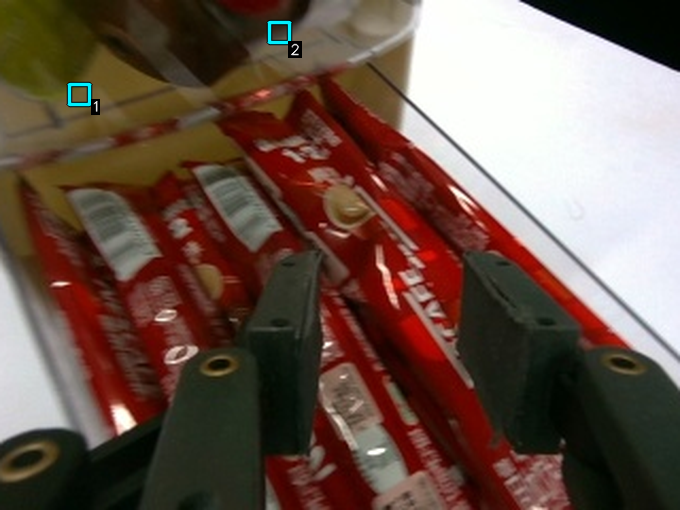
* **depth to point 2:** 10.8cm
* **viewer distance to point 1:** 10.7cm
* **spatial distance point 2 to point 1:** 4.8cm
